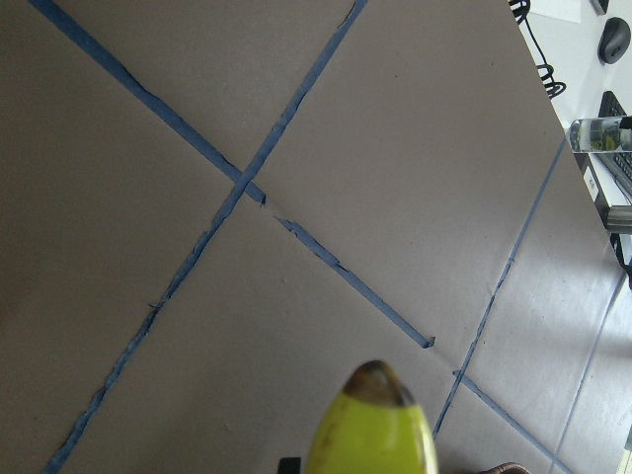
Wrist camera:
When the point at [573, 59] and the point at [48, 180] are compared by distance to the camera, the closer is the point at [48, 180].
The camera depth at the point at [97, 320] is 0.29 m.
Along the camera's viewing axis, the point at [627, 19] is 1.04 m out.
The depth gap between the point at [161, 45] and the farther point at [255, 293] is 0.07 m.
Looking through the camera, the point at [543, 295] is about 0.70 m away.
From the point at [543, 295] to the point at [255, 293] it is 0.52 m.
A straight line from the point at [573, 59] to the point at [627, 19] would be 0.31 m long.
